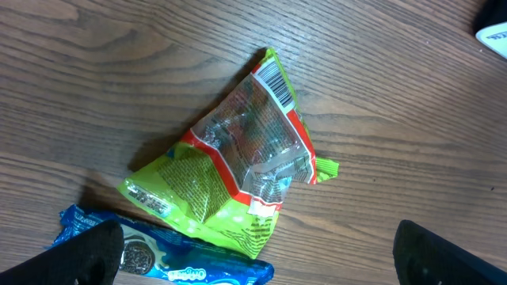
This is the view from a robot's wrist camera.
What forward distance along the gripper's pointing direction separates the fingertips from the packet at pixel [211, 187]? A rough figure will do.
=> approximately 4 inches
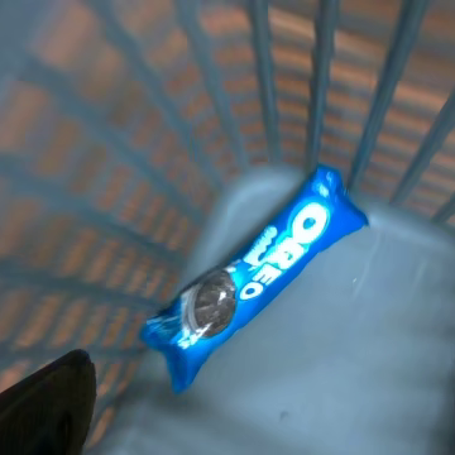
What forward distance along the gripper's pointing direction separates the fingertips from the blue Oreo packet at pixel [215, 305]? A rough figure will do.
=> approximately 7 inches
